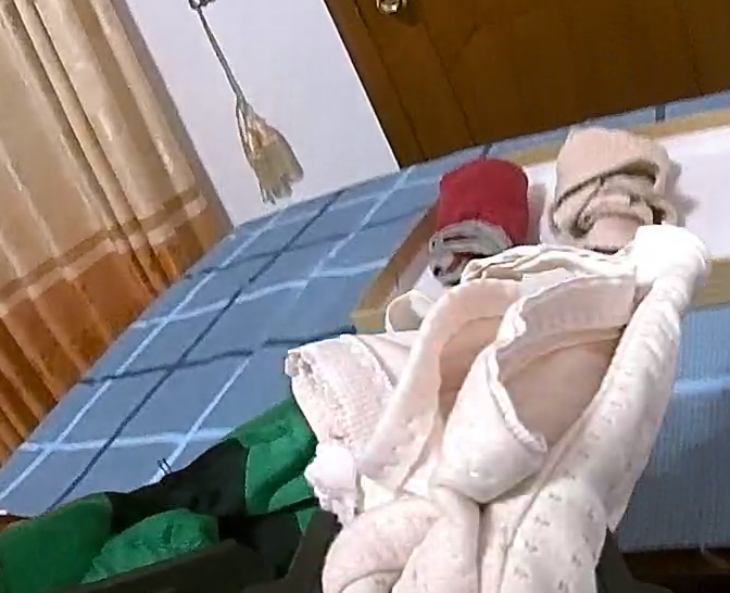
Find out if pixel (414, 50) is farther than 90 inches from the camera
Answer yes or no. No
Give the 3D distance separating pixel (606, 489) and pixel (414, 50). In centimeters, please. 141.0
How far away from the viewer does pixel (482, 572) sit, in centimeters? 9.2
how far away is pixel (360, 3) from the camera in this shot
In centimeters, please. 135.0
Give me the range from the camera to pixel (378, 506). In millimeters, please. 103
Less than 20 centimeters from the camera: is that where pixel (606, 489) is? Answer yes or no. Yes
